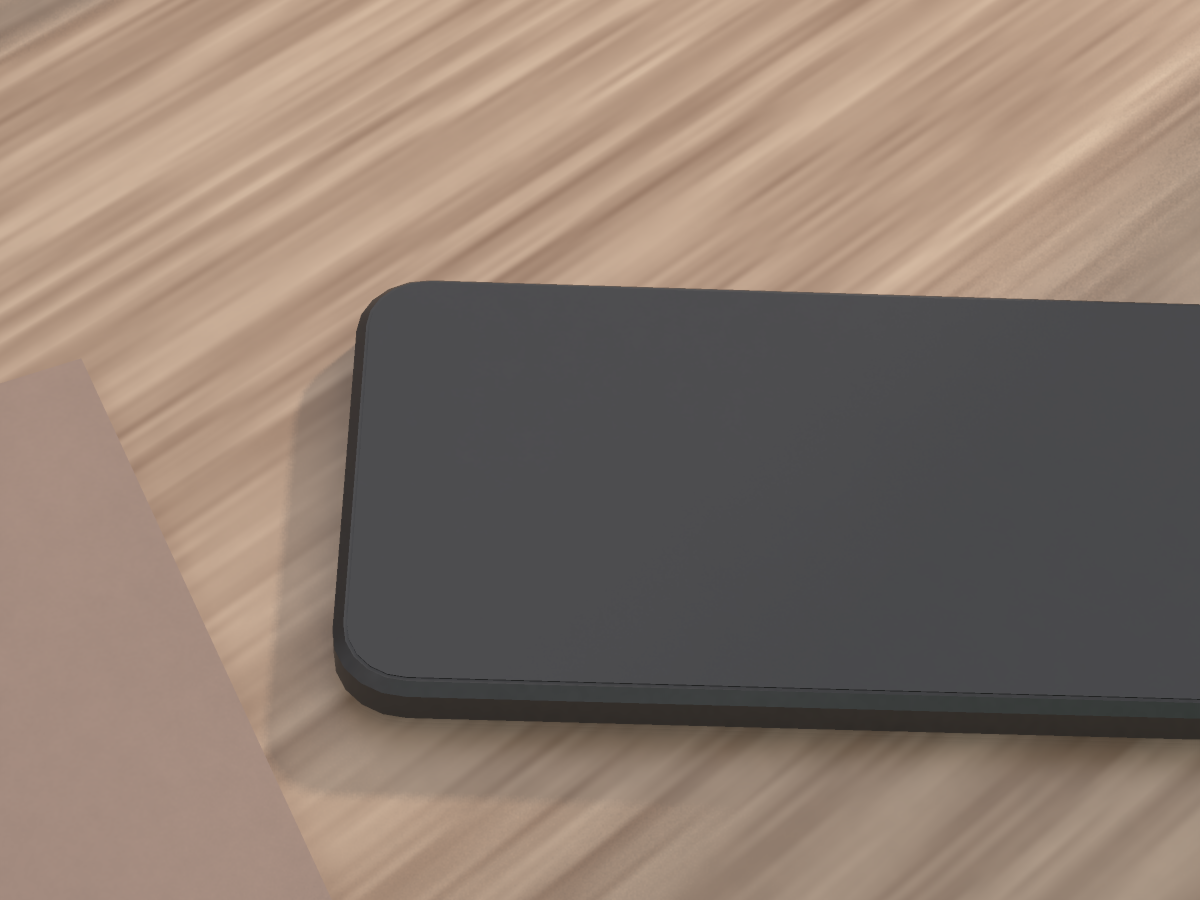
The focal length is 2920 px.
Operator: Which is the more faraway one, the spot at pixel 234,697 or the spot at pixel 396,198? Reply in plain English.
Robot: Given the spot at pixel 234,697 and the spot at pixel 396,198, the farther one from the lens is the spot at pixel 396,198.
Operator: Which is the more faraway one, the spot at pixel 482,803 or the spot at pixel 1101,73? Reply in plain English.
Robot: Given the spot at pixel 482,803 and the spot at pixel 1101,73, the farther one from the lens is the spot at pixel 1101,73.
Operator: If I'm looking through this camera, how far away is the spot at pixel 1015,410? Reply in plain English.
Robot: The distance from the camera to the spot at pixel 1015,410 is 418 mm.
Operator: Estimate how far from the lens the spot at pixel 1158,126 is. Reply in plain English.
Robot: The camera is separated from the spot at pixel 1158,126 by 468 mm.
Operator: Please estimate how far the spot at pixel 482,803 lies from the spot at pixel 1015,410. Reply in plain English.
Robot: The spot at pixel 1015,410 lies at a distance from the spot at pixel 482,803 of about 98 mm.
